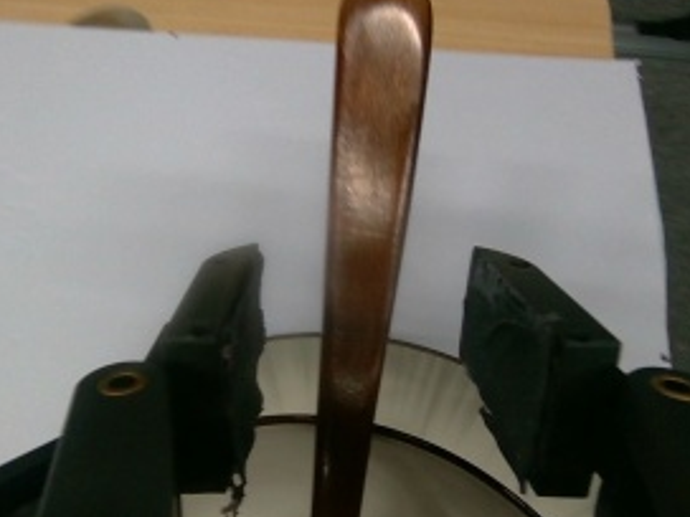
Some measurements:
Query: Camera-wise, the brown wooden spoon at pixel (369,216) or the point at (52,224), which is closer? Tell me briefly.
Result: That's the brown wooden spoon at pixel (369,216).
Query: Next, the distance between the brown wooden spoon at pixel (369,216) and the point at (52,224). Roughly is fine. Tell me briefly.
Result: Around 18cm.
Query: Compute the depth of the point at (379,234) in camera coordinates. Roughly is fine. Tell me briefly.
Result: Close to 7cm.
